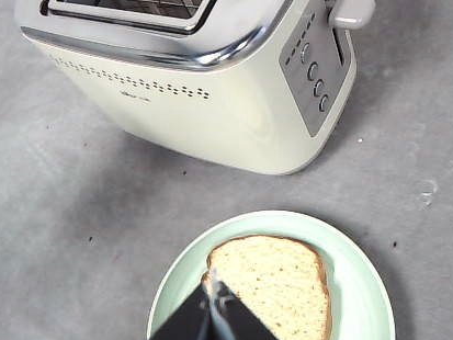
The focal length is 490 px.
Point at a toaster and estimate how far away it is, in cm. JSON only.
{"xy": [222, 59], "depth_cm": 31.2}
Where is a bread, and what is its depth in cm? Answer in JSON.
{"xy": [275, 273], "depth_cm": 41.3}
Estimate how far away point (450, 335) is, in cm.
36.0
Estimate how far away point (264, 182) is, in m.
0.47
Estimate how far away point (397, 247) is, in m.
0.40
